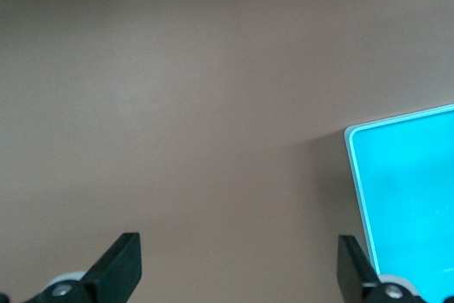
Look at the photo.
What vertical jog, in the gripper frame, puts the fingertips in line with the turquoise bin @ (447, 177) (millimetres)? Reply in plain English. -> For the arm to point straight at the turquoise bin @ (447, 177), its up/down shift in gripper coordinates is 65 mm down.
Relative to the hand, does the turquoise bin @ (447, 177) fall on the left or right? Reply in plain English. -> To grasp the turquoise bin @ (447, 177), the jaws have to slide right.
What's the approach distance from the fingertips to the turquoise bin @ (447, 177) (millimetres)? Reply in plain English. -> To be level with the turquoise bin @ (447, 177), the gripper must still advance 331 mm.
